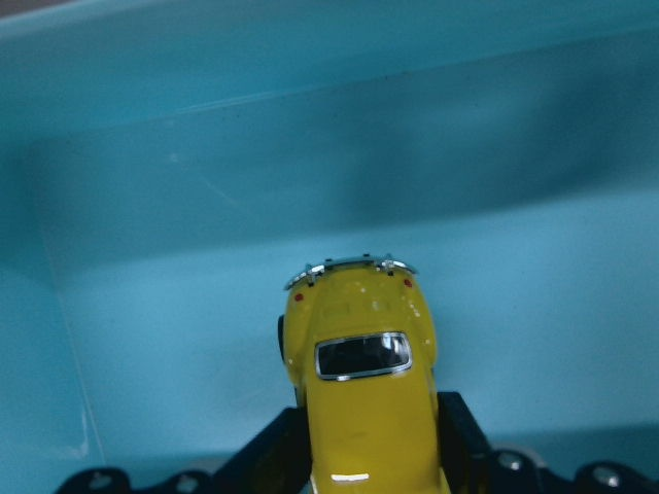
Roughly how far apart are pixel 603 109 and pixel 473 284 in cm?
8.1

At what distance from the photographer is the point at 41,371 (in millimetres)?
211

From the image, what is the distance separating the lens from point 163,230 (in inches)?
8.17

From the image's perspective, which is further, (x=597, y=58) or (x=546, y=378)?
(x=546, y=378)

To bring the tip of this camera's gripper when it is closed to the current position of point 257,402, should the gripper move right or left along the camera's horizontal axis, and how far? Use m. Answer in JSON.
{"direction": "left", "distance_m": 0.046}

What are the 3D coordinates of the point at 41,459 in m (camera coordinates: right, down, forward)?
(-0.129, 0.095, 0.207)

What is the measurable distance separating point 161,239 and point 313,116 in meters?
0.09

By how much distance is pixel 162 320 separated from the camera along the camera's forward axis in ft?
0.71

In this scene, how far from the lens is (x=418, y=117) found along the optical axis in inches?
7.20

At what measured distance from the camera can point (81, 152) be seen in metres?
0.21

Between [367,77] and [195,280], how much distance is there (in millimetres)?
112

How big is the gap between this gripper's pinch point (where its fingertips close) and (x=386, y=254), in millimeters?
65

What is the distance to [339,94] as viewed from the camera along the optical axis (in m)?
0.19

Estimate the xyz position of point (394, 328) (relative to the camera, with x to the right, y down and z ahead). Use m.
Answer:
(0.016, 0.024, 0.132)

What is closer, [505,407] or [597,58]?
[597,58]

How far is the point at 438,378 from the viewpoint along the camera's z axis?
0.20m

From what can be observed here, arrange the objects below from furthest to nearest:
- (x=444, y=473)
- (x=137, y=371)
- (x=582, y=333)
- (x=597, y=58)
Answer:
(x=137, y=371), (x=582, y=333), (x=597, y=58), (x=444, y=473)

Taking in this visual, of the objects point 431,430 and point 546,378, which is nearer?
point 431,430

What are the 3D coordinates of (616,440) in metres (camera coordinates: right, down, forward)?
(0.118, 0.083, 0.198)

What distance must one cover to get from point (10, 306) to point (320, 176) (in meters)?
0.14

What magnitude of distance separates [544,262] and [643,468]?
0.329 feet

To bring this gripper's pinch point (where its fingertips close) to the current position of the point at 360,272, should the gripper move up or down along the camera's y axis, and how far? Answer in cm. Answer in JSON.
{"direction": "up", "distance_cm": 5.1}

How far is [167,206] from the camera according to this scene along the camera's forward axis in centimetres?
20.5

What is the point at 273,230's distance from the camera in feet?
0.66

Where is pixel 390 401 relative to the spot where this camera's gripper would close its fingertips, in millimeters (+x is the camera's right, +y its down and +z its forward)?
(4, -19, -35)

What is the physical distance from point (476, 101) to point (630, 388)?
132 millimetres

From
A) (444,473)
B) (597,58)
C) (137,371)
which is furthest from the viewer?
(137,371)
